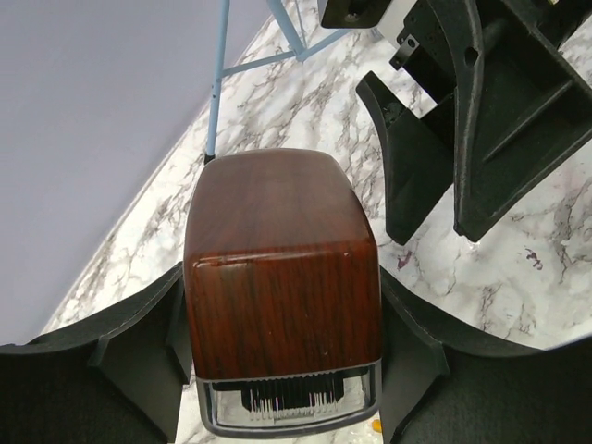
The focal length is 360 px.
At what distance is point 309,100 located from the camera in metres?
0.608

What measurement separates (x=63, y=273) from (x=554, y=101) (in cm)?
75.9

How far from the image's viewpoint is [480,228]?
16.2cm

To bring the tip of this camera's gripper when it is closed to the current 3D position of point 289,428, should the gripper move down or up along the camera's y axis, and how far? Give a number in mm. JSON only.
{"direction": "down", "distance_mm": 40}

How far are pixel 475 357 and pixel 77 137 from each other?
2.247ft

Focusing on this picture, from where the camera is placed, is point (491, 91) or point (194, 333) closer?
point (194, 333)

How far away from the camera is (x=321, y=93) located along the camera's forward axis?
0.602m

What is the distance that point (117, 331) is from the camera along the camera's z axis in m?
0.078

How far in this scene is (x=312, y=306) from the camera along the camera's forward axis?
0.100m

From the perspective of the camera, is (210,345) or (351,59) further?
(351,59)

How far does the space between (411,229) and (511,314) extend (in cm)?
20.3

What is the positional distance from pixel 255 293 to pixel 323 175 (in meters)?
0.058

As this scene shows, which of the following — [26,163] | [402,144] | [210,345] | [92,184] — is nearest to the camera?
[210,345]

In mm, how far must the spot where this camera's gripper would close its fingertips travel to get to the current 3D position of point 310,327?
51

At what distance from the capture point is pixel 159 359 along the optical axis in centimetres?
9.7

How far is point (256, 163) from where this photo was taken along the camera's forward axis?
151 mm

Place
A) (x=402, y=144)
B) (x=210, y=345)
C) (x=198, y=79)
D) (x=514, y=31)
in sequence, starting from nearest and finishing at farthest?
(x=210, y=345)
(x=514, y=31)
(x=402, y=144)
(x=198, y=79)

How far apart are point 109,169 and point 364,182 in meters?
0.462

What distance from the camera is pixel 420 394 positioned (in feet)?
0.252

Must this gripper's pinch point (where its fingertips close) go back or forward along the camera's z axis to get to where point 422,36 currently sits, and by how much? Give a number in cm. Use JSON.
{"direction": "forward", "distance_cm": 5.7}

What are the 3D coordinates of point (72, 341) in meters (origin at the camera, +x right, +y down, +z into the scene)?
(-0.044, 0.023, 0.070)

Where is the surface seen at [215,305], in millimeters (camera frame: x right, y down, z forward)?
(-23, 21, 98)

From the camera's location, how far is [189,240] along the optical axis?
4.08 inches

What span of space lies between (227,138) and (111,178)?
225 millimetres

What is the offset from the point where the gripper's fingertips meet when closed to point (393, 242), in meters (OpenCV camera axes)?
(0.124, 0.001, 0.300)

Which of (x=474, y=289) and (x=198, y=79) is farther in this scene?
(x=198, y=79)

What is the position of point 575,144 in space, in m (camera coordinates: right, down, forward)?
(0.122, -0.036, 0.158)
